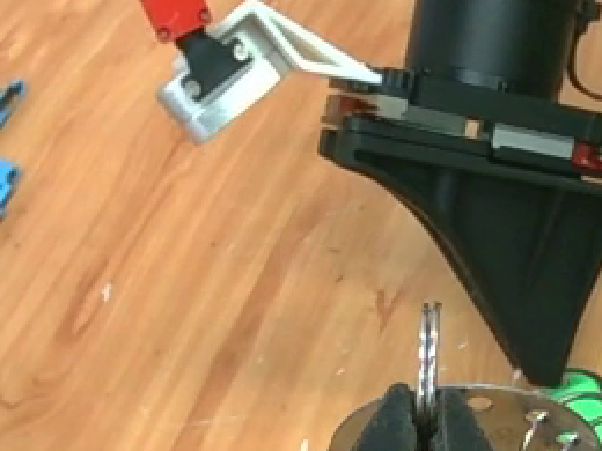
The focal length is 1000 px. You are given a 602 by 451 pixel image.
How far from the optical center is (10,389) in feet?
1.619

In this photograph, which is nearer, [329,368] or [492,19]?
[492,19]

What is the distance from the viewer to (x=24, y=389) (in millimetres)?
490

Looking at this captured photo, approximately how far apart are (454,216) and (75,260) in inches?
10.63

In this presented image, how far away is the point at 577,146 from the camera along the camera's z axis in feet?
1.065

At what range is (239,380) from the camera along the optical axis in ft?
1.470

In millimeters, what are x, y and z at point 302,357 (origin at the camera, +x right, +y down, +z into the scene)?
(2, 58, 444)

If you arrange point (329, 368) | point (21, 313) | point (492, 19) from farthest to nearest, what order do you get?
1. point (21, 313)
2. point (329, 368)
3. point (492, 19)

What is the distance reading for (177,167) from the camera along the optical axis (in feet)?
1.844

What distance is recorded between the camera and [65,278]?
1.748ft

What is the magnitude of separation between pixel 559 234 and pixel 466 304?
0.097 metres

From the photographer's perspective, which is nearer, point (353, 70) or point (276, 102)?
point (353, 70)

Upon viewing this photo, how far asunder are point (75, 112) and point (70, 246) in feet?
0.375

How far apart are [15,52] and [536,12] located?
1.526 ft

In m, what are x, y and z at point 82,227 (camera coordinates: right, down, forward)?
(-0.115, 0.002, 0.555)

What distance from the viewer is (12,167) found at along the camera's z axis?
60.1 centimetres

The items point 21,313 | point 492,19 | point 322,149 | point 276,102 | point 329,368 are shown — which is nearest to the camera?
point 492,19

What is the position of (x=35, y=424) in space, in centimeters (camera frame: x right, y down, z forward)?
(-12.0, 9.2, 47.4)

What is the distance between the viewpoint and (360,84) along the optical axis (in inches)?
12.68

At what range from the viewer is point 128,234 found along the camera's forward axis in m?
0.538

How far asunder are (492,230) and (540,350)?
0.052 m

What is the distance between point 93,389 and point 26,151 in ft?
0.658

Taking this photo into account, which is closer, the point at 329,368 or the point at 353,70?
the point at 353,70
